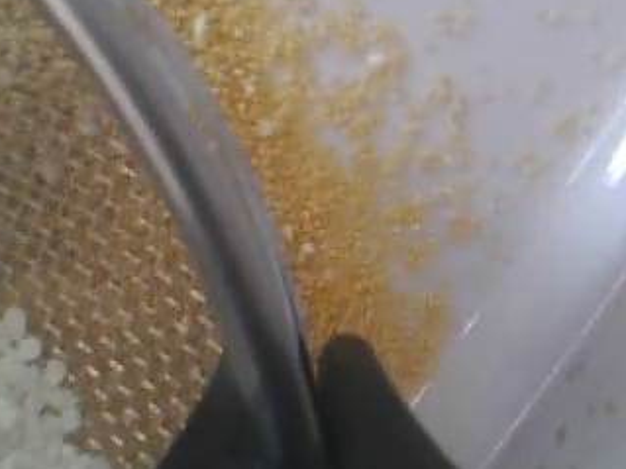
pixel [442, 265] camera range: 7.1 inches
measured depth of pixel [256, 163]: 6.8 inches
pixel [446, 169] depth from viewpoint: 6.9 inches
pixel [556, 71] camera distance: 6.6 inches
pixel [442, 397] distance to camera: 7.4 inches
real distance pixel [442, 397] to pixel [256, 163]: 2.3 inches
pixel [460, 348] depth: 7.3 inches
camera-to-pixel [216, 38] distance: 6.5 inches
